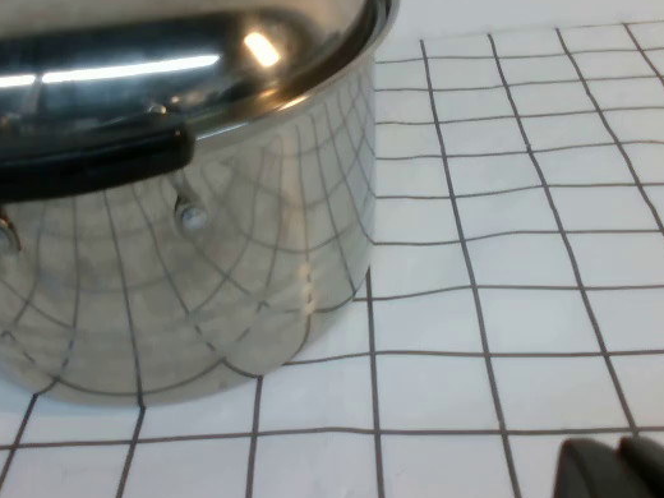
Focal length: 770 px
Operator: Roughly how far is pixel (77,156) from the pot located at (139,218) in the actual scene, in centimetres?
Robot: It comes to 6.1 centimetres.
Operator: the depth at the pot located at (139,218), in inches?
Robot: 9.6 inches or so.
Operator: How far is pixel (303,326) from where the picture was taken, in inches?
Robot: It's roughly 12.9 inches from the lens.
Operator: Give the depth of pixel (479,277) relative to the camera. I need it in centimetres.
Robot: Pixel (479,277) sits about 36.7 centimetres away.
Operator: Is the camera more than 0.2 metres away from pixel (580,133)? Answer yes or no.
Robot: Yes
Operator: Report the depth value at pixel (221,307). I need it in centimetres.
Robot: 28.8 centimetres from the camera.
